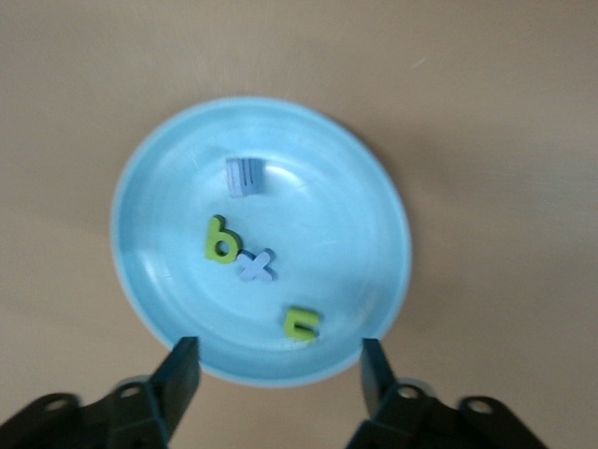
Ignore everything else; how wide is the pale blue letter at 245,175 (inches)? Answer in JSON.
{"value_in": 0.9}

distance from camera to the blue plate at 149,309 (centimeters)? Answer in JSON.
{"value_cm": 26.2}

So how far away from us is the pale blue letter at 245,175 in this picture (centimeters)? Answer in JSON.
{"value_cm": 23.5}

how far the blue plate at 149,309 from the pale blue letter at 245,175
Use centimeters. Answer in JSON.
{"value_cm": 12.2}

